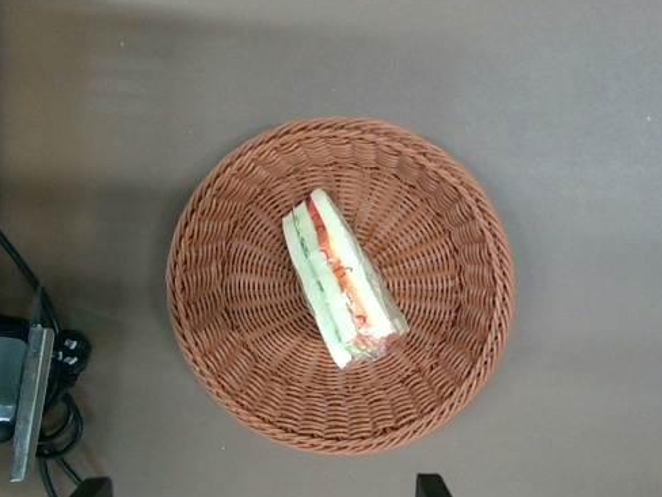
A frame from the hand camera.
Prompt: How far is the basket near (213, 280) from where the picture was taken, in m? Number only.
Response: 0.488

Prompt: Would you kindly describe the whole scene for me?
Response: A wrapped sandwich with white bread and red and green fillings lies in a round, reddish-brown woven basket on a plain grey surface. At the left edge there are black cables and a metal piece of equipment. A small dark object also pokes in at the bottom edge.

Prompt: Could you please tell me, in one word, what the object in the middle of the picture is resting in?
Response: Basket

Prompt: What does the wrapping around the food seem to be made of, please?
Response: It seems to be made of clear plastic film.

